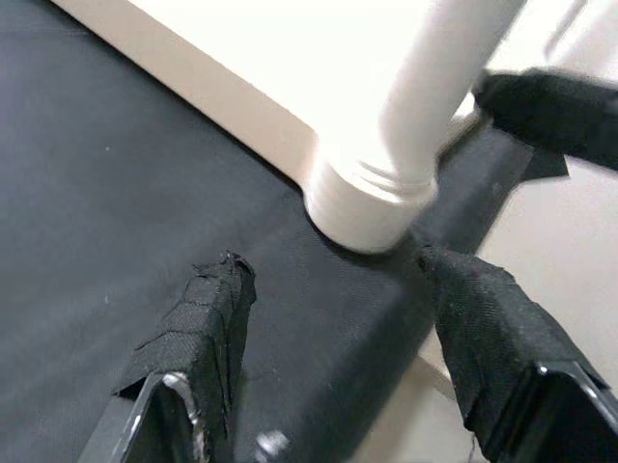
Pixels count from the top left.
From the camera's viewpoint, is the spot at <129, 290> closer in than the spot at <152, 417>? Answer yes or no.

no

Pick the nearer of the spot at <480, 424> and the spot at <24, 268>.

the spot at <480, 424>

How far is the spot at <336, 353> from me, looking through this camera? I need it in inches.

5.8 inches

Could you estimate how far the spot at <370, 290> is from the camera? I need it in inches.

6.8 inches

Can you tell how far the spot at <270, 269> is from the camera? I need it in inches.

6.5 inches

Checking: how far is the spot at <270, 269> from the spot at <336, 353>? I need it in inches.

1.7 inches

